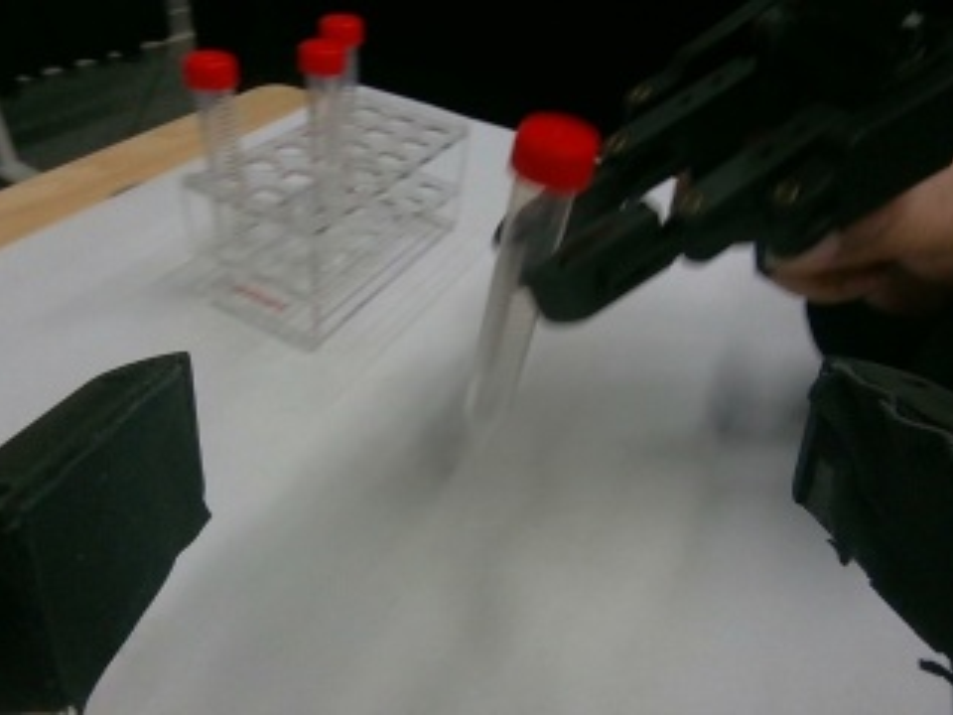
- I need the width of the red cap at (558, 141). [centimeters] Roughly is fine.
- I'd say 2 centimeters.
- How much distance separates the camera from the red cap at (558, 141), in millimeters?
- Looks like 158 millimeters.
